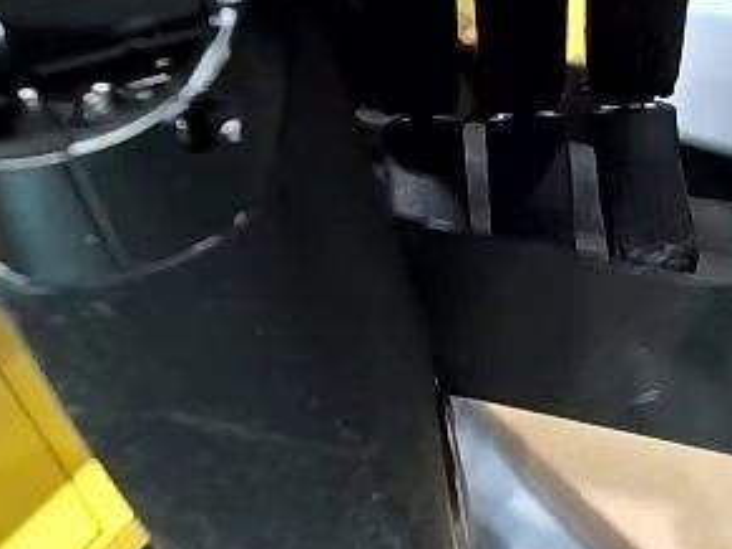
The surface at (205,401): less than 20 cm from camera?
Yes
What's the as-the-crow-flies distance from the surface at (240,474) to the surface at (205,401)? Give it in centimetres.
0.9
The surface at (401,273) closer than the surface at (665,28)?
Yes
